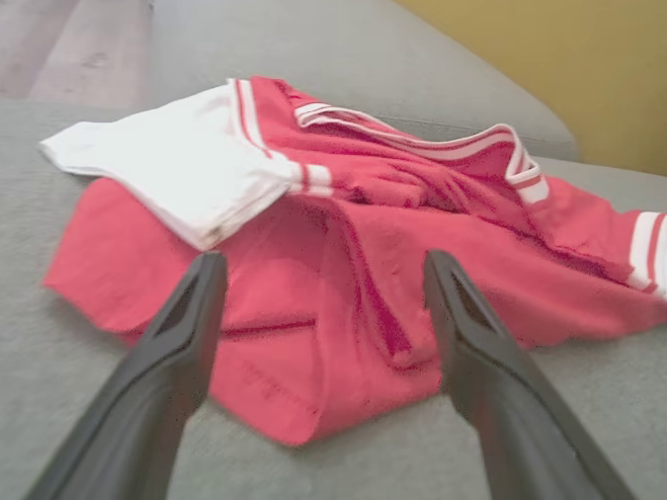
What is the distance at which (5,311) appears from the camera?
162 millimetres

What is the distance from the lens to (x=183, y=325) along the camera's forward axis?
3.29 inches

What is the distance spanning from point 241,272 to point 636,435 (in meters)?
0.16

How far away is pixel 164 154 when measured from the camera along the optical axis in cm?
23.3

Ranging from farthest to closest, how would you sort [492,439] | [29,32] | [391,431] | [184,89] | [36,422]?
[29,32] > [184,89] > [391,431] > [36,422] > [492,439]

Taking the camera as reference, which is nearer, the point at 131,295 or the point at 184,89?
the point at 131,295

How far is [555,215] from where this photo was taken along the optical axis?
0.26m

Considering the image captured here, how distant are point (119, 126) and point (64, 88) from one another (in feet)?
3.50

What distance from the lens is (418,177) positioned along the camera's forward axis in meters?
0.26

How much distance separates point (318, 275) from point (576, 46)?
0.75m

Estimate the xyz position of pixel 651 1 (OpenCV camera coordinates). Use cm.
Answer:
(42.9, -33.6, 65.1)

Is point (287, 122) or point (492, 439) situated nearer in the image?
point (492, 439)

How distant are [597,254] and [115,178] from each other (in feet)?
0.76

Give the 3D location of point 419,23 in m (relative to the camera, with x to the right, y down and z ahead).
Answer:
(0.166, -0.438, 0.941)

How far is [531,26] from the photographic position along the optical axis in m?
0.84

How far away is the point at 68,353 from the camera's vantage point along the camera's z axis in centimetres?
15.6

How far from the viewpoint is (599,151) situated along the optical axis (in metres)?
0.72

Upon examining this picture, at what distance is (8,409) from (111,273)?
0.05m

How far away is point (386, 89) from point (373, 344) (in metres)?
0.47

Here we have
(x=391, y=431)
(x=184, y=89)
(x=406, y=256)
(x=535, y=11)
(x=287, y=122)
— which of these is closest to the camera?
(x=391, y=431)

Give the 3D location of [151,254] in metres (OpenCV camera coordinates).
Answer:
(-0.068, 0.002, 0.185)

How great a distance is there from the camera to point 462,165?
0.27 meters

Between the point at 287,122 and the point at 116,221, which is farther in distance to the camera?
the point at 287,122
